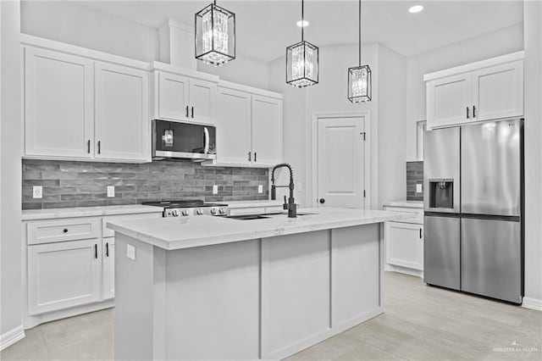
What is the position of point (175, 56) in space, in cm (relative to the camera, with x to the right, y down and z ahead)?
(-112, -146, 417)

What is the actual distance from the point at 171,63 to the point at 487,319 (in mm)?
4130

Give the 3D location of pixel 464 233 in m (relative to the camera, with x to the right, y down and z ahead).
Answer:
(2.08, 0.57, 3.81)

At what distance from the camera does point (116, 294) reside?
228cm

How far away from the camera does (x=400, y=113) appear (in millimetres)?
5176

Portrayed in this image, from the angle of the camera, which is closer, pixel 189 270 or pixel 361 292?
pixel 189 270

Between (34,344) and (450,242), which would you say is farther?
(450,242)

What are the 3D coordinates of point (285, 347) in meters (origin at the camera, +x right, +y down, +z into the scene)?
(0.10, 1.14, 2.41)

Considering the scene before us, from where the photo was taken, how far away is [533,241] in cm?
337

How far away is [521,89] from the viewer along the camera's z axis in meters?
3.50

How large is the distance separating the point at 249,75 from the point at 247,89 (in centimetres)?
58

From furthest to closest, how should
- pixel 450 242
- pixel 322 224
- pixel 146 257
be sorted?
pixel 450 242 → pixel 322 224 → pixel 146 257

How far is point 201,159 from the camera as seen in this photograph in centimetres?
437

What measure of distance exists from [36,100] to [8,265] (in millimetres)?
1481

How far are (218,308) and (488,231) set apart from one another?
9.84 ft

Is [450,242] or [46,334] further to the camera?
[450,242]

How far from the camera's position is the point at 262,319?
2.27 metres

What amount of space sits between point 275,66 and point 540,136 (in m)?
3.57

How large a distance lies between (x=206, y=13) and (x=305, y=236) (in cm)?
158

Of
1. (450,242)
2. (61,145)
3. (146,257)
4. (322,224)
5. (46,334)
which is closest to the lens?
(146,257)

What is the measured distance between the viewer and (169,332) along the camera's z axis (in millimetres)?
1875

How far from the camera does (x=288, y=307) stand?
8.03 feet

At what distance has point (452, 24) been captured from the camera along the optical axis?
4270 millimetres
